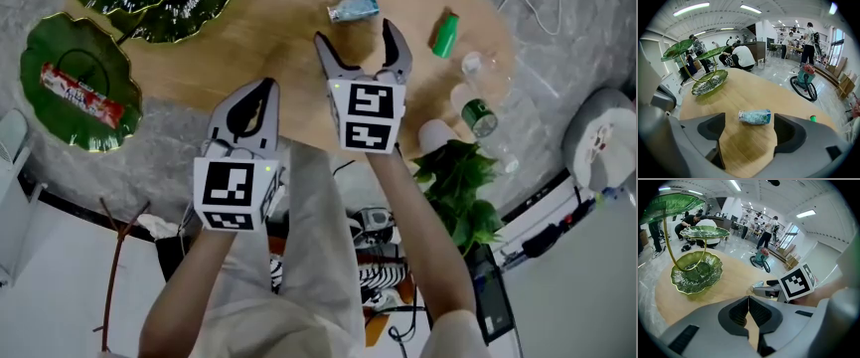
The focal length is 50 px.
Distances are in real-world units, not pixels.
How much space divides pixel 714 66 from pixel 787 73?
3044 mm

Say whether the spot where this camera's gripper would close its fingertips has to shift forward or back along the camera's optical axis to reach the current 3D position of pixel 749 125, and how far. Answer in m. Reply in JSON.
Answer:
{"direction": "forward", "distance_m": 0.020}

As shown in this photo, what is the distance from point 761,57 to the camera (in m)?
1.58

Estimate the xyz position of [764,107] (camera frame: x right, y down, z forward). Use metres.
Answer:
(0.051, 0.062, 0.163)

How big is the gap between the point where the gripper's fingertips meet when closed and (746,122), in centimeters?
5.1

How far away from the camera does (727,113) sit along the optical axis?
156mm

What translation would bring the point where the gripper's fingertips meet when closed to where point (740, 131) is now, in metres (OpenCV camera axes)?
(-0.014, 0.061, 0.010)

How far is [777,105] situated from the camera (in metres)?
0.16

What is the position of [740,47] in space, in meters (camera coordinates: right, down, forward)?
(-0.188, -0.900, 0.969)

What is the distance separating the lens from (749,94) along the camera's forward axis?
0.21 m

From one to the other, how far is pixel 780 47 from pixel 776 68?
2.22m

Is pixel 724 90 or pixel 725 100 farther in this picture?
pixel 724 90

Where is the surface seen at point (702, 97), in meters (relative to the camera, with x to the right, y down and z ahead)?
(-0.236, 0.046, 0.219)

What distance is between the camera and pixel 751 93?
0.691 ft

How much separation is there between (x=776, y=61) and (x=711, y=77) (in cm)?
242.6

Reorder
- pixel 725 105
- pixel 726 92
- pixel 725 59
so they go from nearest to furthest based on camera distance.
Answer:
pixel 725 105 < pixel 726 92 < pixel 725 59

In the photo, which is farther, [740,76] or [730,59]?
[730,59]

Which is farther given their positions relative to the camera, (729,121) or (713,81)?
(713,81)

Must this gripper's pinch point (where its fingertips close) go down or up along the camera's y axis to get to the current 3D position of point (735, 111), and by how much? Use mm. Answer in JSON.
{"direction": "down", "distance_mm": 22}

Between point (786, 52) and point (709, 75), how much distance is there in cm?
340.4

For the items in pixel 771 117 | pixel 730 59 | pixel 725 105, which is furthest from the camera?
pixel 730 59

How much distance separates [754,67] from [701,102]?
161.4 centimetres

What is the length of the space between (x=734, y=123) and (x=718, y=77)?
1.002 ft

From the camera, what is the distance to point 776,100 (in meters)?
0.17

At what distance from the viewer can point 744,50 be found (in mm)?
968

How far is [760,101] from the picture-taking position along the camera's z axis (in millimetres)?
180

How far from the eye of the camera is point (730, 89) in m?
0.24
